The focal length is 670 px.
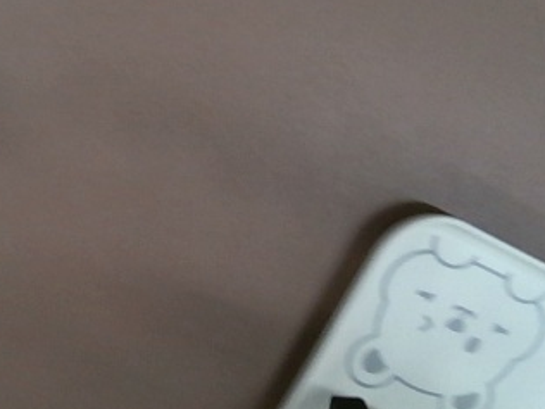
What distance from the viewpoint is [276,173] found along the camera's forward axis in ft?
1.090

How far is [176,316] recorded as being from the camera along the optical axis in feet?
1.111

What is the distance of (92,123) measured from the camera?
0.302m

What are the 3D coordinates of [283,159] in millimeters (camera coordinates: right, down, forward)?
(5, -22, 331)

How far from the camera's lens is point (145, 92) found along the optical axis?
30.5 centimetres

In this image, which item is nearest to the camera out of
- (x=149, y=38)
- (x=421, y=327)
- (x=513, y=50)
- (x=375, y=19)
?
(x=149, y=38)

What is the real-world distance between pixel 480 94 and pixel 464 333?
12.9cm

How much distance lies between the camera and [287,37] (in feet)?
1.034

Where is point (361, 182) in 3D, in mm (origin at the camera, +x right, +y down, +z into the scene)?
(43, -12, 345)

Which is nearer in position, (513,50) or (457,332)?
(513,50)

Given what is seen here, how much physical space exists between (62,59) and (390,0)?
0.156 metres

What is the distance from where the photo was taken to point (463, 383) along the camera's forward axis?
15.39 inches

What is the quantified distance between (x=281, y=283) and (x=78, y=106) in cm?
13.7

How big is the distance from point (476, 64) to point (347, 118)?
0.229 ft

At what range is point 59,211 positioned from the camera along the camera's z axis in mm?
309

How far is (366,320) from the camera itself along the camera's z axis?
36.3cm

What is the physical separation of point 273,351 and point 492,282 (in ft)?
0.401

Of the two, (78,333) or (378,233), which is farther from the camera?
(378,233)

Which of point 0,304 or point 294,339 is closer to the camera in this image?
point 0,304

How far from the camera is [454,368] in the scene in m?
0.387

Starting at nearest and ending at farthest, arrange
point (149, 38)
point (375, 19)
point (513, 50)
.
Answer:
1. point (149, 38)
2. point (375, 19)
3. point (513, 50)

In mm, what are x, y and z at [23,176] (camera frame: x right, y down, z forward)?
(-116, -13, 300)

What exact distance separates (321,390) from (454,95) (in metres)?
0.168
